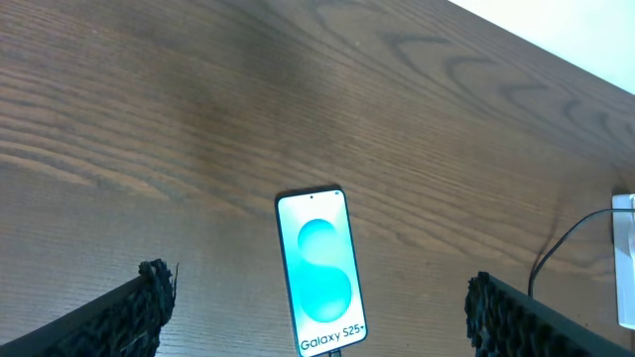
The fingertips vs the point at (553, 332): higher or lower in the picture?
higher
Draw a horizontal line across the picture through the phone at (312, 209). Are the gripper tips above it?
no
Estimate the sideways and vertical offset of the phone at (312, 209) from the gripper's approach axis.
8 mm left, 99 mm down
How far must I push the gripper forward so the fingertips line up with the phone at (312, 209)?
208 mm
